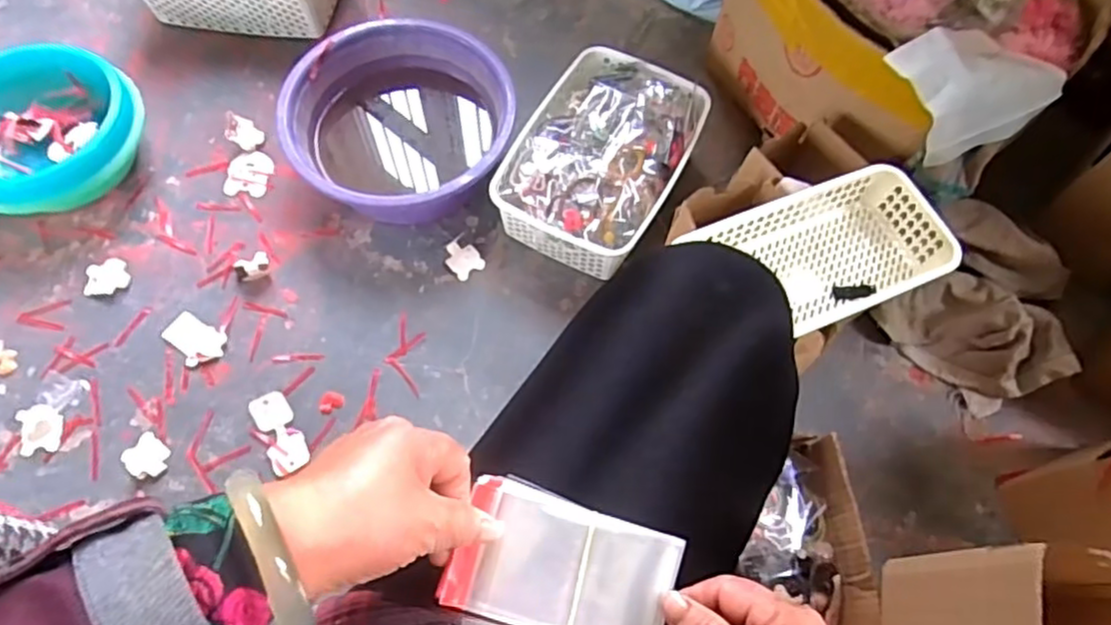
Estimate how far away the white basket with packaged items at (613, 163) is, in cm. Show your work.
Opposite edges: (655, 64), (539, 253)
Real size: about 29.4 cm
Apparent size = sqrt((655 - 539)^2 + (253 - 64)^2) = 222 px
Focal length: about 670 px
Depth = focal length * real size / apparent size = 670 * 29.4 / 222 = 88.7 cm
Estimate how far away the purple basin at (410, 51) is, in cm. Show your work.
Opposite edges: (275, 119), (515, 119)
Real size: about 31.9 cm
Apparent size = 515 - 275 = 240 px
Depth = focal length * real size / apparent size = 670 * 31.9 / 240 = 89.1 cm
